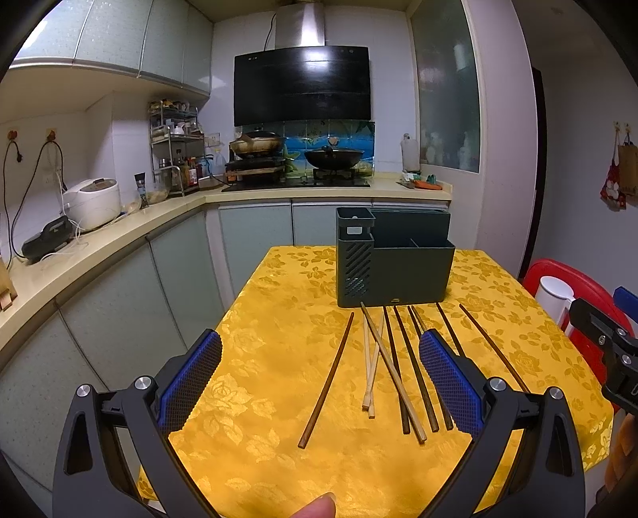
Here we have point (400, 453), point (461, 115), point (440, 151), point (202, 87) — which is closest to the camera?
point (400, 453)

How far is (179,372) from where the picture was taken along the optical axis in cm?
7.3

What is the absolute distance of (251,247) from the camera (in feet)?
3.895

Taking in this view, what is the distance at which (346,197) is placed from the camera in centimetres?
106.6

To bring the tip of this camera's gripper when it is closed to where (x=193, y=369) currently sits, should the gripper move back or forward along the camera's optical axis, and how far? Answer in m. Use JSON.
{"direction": "back", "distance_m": 0.050}

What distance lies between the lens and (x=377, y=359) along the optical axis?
0.318 meters

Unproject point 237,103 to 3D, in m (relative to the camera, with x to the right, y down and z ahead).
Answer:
(-0.502, -1.009, 1.235)

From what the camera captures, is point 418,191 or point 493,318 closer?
point 493,318

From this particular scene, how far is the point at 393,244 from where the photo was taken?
0.427 metres

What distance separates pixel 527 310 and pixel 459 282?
0.584 ft

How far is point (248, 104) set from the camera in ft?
4.063

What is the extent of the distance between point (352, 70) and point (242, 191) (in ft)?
3.260

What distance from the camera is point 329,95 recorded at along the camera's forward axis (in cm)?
121.2

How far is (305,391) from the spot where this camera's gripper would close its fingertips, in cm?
18.8

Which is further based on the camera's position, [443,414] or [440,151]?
[440,151]

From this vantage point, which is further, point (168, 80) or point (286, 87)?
point (286, 87)

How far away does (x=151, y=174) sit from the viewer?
110.0 centimetres

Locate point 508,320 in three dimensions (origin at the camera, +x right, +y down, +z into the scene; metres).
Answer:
(0.359, 0.105, 0.354)

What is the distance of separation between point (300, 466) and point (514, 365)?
0.328m

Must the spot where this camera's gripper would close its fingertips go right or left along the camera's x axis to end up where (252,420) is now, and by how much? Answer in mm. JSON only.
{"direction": "left", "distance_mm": 74}

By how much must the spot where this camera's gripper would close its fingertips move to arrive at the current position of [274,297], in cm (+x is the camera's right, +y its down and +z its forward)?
(-8.4, 2.8, 34.0)

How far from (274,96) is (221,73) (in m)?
0.522

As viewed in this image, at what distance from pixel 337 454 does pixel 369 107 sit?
156.6 cm

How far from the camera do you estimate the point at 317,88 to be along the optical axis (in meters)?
1.193

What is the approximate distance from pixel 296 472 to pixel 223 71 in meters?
1.985

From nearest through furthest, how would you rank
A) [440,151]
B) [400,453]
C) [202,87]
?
1. [400,453]
2. [440,151]
3. [202,87]

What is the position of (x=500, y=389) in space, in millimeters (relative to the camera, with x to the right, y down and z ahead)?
(63, 43, 59)
